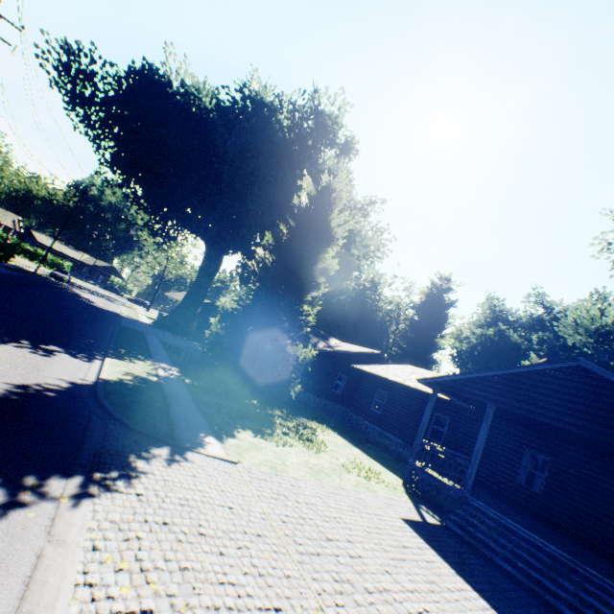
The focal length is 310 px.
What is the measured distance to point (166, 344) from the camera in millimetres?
25000

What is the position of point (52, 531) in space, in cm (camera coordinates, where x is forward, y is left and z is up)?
(367, 305, -268)

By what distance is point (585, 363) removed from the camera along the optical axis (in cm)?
979

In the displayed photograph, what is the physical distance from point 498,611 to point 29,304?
22951mm

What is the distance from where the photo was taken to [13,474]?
4.30m

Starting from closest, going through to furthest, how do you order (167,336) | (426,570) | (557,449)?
(426,570) → (557,449) → (167,336)

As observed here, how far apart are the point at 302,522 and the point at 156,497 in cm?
309

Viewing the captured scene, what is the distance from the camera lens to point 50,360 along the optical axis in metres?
9.63

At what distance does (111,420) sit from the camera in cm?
726

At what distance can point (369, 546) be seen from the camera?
670cm

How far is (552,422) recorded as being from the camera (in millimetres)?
10219

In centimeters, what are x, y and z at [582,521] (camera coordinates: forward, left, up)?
(1214, -1091, -848)

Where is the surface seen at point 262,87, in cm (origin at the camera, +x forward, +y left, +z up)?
(4478, 651, 3198)

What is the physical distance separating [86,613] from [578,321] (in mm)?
33974

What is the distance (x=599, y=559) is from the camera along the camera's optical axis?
1041 cm

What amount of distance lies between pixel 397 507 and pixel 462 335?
5320 cm

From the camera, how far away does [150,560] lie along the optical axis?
3814 mm

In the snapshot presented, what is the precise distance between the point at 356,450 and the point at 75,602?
15.0m

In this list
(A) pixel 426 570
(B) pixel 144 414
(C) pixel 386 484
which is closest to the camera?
(A) pixel 426 570

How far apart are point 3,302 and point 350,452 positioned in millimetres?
18289

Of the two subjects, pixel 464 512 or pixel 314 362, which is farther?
pixel 314 362

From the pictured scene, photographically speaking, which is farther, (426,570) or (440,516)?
(440,516)

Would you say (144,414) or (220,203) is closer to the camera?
(144,414)
